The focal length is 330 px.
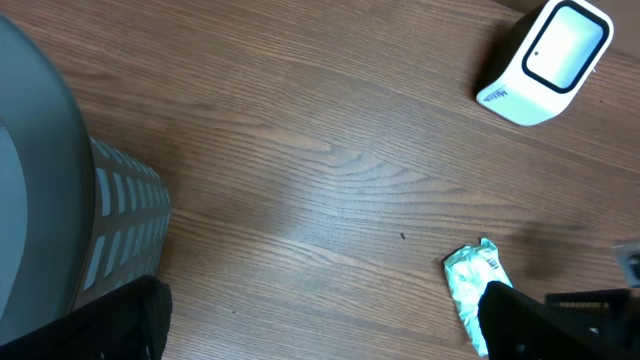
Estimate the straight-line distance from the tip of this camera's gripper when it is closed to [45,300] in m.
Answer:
0.088

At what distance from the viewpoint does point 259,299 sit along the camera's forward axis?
37.8cm

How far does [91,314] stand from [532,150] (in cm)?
50.6

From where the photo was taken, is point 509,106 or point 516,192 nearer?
point 509,106

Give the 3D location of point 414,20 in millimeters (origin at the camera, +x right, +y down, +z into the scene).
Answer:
(120, -208, 419)

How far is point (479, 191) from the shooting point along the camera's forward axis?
0.426 metres

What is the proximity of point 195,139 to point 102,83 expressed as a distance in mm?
118

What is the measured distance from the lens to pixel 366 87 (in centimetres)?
40.6

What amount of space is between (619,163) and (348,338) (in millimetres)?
455

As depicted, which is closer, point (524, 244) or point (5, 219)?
point (5, 219)

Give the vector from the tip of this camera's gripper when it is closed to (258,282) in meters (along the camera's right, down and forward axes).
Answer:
(-0.073, 0.085, 0.283)

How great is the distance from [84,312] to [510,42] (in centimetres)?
48.2

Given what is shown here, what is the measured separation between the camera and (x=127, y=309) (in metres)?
0.079

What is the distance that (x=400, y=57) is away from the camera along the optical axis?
16.31 inches

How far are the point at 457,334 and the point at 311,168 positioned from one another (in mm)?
284

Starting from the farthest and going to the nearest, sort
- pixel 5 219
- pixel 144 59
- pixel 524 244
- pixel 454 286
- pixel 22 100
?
pixel 524 244
pixel 454 286
pixel 144 59
pixel 5 219
pixel 22 100

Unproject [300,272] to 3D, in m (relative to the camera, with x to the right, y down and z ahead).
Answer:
(-0.025, 0.109, 0.386)

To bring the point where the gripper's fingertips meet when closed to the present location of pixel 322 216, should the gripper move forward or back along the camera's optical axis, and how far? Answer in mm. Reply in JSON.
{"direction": "forward", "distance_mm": 297}

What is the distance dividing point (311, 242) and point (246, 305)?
0.104 meters

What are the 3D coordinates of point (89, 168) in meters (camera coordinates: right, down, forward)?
(-0.081, -0.004, 0.112)

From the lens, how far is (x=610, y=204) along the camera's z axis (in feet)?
1.497

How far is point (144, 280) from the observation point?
88 mm

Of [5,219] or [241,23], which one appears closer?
[5,219]

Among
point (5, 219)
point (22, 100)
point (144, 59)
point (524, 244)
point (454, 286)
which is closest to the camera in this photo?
point (22, 100)

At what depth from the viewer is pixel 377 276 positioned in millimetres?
401

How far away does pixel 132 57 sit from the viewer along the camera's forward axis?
14.39 inches

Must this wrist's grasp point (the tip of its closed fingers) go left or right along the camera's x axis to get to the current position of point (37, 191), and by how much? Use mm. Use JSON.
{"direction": "left", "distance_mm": 90}
